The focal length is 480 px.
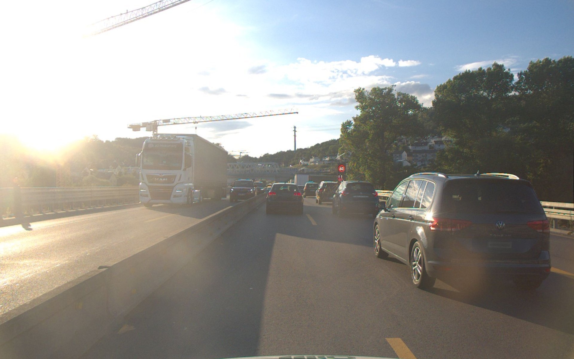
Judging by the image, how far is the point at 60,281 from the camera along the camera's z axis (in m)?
7.20

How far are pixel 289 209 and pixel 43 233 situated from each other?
1035cm

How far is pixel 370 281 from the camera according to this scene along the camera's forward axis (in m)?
7.34

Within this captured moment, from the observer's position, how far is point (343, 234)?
45.6ft

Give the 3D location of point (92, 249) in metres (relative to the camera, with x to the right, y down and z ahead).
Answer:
(-4.25, 1.48, 10.32)

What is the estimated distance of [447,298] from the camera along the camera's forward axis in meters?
6.42

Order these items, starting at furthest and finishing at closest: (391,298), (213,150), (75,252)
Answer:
(213,150), (75,252), (391,298)

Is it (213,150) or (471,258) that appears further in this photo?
(213,150)

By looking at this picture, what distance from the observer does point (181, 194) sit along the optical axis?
86.8 ft

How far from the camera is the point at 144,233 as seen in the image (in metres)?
13.5

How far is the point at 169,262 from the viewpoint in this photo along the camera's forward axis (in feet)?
24.1

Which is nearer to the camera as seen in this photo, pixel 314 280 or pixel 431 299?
pixel 431 299

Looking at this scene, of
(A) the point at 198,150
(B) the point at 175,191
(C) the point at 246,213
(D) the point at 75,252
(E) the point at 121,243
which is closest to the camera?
(D) the point at 75,252

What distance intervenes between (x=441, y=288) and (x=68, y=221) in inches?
580

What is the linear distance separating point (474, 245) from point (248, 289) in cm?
302

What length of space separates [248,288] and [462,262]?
2.89m

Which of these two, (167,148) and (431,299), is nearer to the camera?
(431,299)

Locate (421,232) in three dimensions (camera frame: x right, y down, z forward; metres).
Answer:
(1.61, 0.66, 5.95)

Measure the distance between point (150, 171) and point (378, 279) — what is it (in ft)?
69.5

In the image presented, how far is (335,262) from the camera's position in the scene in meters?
9.08

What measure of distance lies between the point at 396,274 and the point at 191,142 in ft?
73.3

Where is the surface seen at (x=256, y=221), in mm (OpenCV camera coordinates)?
(-1314, 1602, 18221)

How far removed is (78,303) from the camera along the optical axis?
3.93 m
